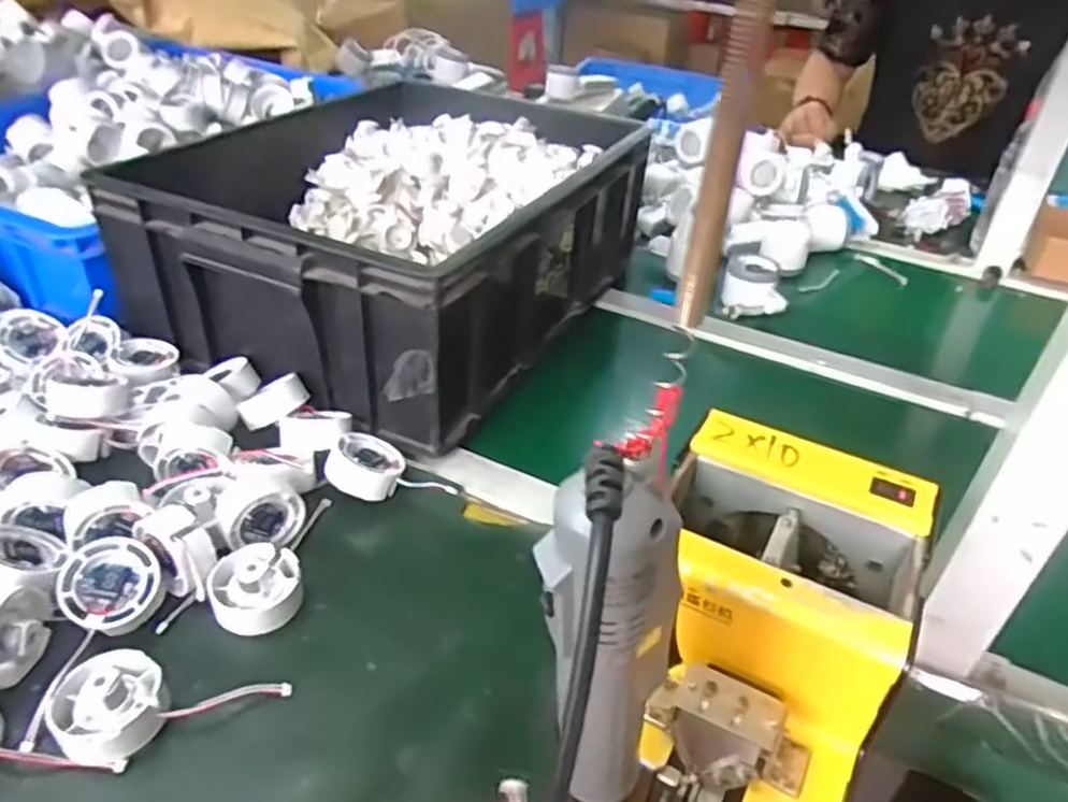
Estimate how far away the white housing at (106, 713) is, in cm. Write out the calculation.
Opposite edges: (46, 708), (169, 708)
Real size ≈ 6.7 cm
Apparent size = 169 - 46 = 123 px
Focal length ≈ 760 px
Depth = focal length · real size / apparent size = 760 · 6.7 / 123 = 41.4 cm
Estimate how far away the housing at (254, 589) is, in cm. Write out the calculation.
Opposite edges: (206, 589), (303, 589)
Real size ≈ 6.3 cm
Apparent size = 303 - 206 = 97 px
Depth = focal length · real size / apparent size = 760 · 6.3 / 97 = 49.4 cm
